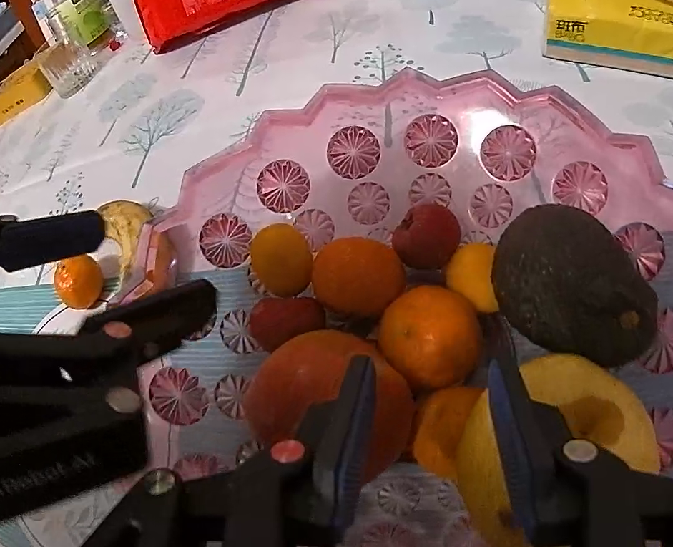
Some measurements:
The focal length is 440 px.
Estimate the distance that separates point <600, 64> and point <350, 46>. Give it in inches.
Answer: 8.9 inches
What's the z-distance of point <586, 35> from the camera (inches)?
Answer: 10.4 inches
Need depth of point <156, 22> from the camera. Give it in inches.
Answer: 17.3 inches
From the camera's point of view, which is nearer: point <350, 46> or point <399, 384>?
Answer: Point <399, 384>
